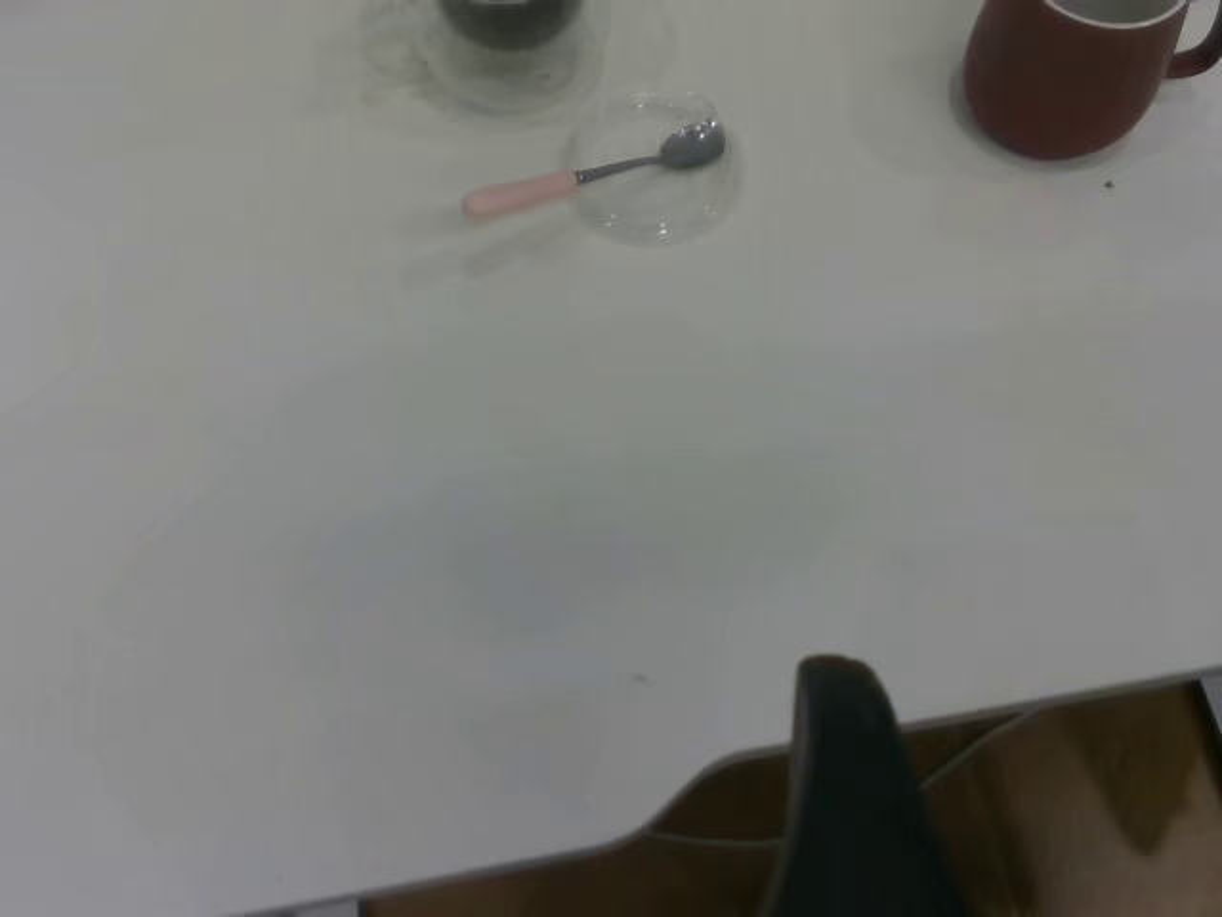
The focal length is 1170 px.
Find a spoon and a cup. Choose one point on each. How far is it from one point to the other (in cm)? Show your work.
Spoon: pixel (697, 144), depth ≈ 57.5 cm
Cup: pixel (1062, 75), depth ≈ 52.6 cm
Difference across the image ≈ 16.0 cm
Depth difference = 57.5 - 52.6 = 4.9 cm
Straight-line distance = √(difference across the image² + depth difference²) = √(16.0² + 4.9²) = 16.7 cm
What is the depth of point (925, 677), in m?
0.470
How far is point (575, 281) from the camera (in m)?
0.548
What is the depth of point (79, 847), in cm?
44.2
